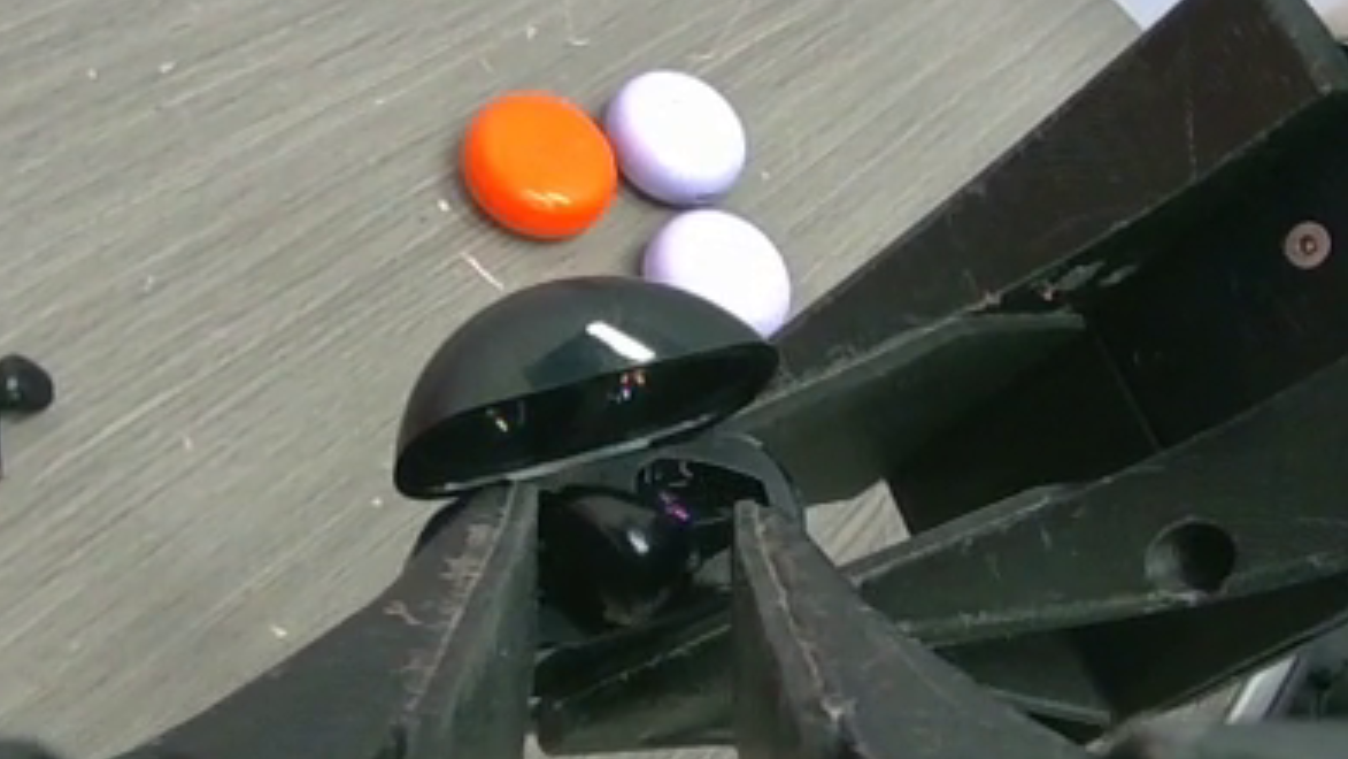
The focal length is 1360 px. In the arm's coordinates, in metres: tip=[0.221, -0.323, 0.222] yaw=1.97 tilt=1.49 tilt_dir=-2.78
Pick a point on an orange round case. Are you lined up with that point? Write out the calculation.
Orange round case: pixel (542, 163)
Going straight down, the gripper lands at: (621, 529)
Gap right in the picture ≈ 0.040 m, ignoring height (the point only appears left of the landing spot because of the viewpoint)
Gap up in the picture ≈ 0.214 m
Picture right, in the arm's axes = (cos(yaw), sin(yaw)) = (cos(1.97), sin(1.97)) = (-0.389, 0.921)
Picture up, in the arm's axes = (-sin(yaw), cos(yaw)) = (-0.921, -0.389)
Move = gap right · picture right + gap up · picture up = 0.040 · (-0.389, 0.921) + 0.214 · (-0.921, -0.389) = (-0.213, -0.046) m
Target = tip + move = (0.221, -0.323) + (-0.213, -0.046) = (0.008, -0.369) m
Length of the move = √((-0.213)² + (-0.046)²) = 0.218 m
Lined up (within 0.02 m)? 0.218 ≥ 0.02, so no
